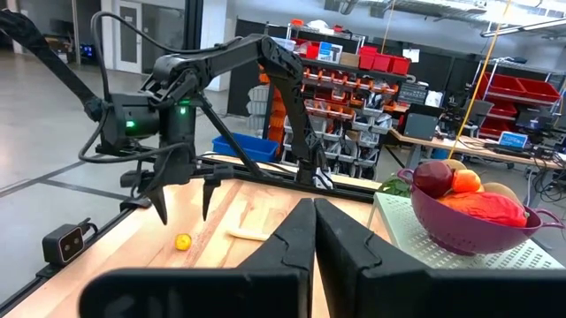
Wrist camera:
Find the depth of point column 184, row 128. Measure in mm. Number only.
461

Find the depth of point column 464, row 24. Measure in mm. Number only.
4393

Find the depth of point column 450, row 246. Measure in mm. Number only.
359

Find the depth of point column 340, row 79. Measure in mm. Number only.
2341

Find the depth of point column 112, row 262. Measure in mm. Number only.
462

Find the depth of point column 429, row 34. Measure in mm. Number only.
4448

